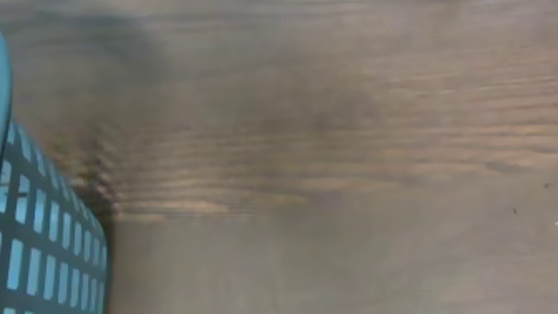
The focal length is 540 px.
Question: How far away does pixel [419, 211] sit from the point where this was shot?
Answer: Looks like 491 millimetres.

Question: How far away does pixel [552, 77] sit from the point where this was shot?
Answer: Looks like 533 millimetres.

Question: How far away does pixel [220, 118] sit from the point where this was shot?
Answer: Looks like 537 millimetres.

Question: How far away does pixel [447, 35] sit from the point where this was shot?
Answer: Looks like 556 millimetres.

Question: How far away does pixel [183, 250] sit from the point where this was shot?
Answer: Looks like 490 millimetres.

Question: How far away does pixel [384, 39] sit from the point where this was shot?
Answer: Looks like 559 millimetres.

